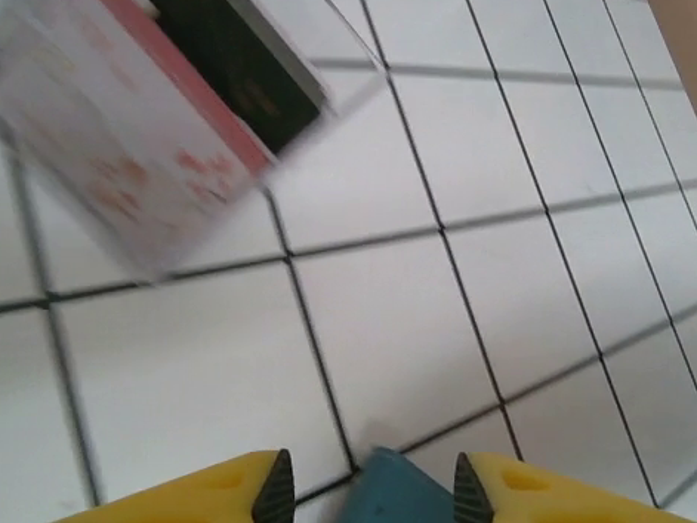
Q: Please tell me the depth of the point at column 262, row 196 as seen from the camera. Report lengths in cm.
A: 27.1
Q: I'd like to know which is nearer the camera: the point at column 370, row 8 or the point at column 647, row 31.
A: point at column 370, row 8
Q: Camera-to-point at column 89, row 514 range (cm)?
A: 7.1
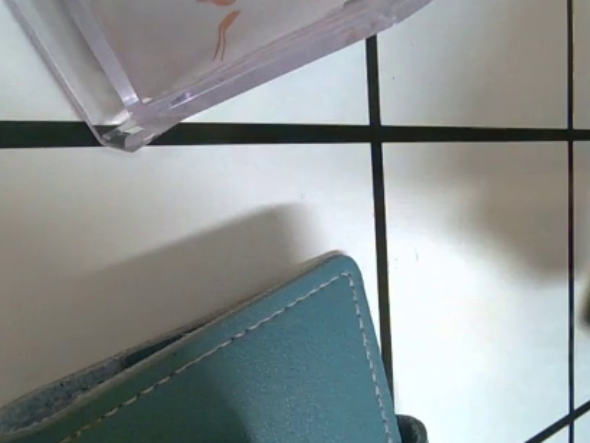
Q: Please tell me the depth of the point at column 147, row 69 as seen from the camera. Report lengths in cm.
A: 8.4
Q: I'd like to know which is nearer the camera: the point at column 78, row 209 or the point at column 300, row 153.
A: point at column 78, row 209
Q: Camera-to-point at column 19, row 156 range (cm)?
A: 8.3
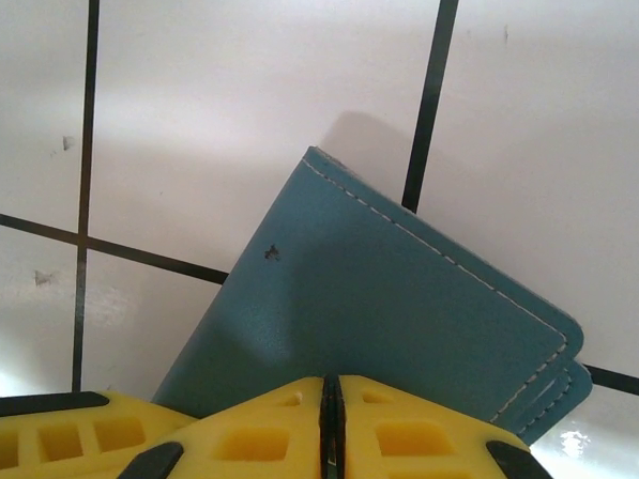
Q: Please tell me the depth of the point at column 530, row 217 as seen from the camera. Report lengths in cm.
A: 9.4
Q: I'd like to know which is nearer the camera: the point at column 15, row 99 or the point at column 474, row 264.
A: point at column 474, row 264
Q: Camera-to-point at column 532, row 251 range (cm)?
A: 9.5
